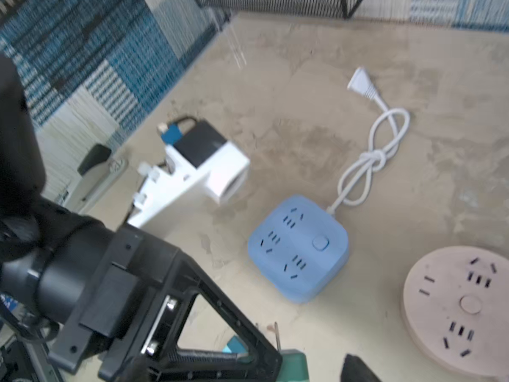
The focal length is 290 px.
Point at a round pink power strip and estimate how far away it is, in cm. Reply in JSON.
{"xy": [474, 306], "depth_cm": 24.0}
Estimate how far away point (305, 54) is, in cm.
51.1
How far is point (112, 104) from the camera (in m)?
0.628
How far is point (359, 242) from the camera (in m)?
0.329
